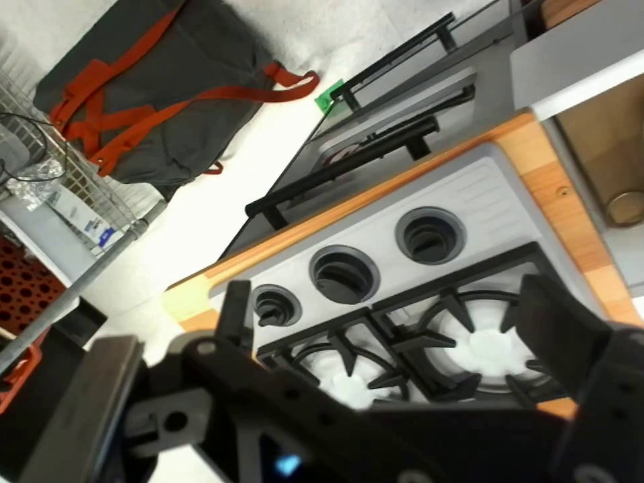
Any stove in view? Write 1 for yes and 0 for no.
1
Is pixel (x=314, y=257) in excess of 30 cm from the lens? Write 1 for yes and 0 for no.
1
Depth comparison between pixel (x=519, y=246) and pixel (x=257, y=169): which is farther?
pixel (x=257, y=169)
